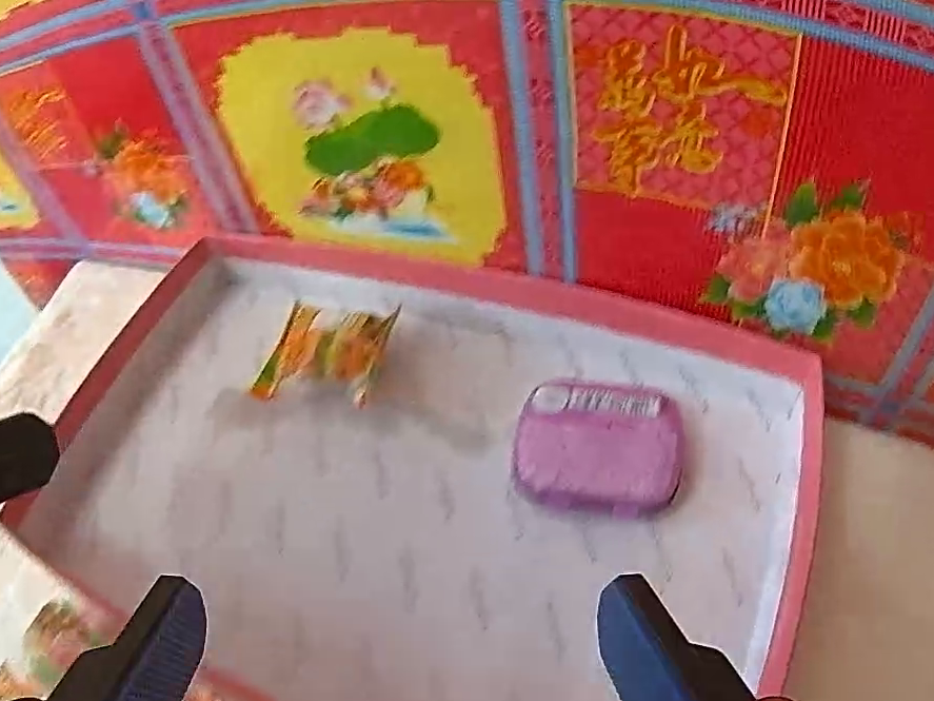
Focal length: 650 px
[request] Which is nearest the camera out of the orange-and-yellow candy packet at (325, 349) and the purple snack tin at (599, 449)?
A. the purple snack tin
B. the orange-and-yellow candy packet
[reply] A
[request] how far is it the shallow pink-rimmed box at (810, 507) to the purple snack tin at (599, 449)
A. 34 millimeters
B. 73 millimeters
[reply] B
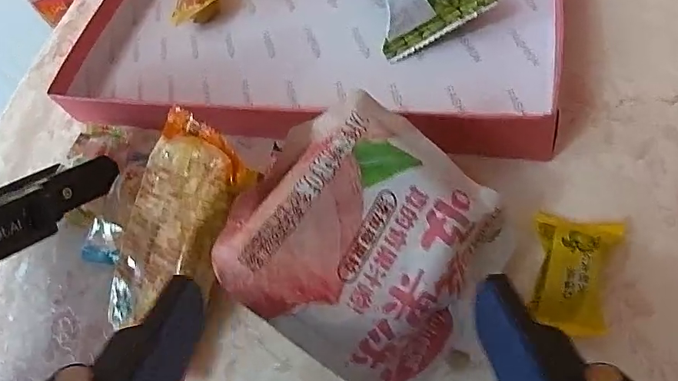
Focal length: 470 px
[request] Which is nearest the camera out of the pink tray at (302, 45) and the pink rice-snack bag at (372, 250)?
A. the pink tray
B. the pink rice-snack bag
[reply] B
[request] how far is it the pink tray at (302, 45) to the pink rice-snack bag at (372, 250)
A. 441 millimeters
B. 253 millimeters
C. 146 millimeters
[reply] C
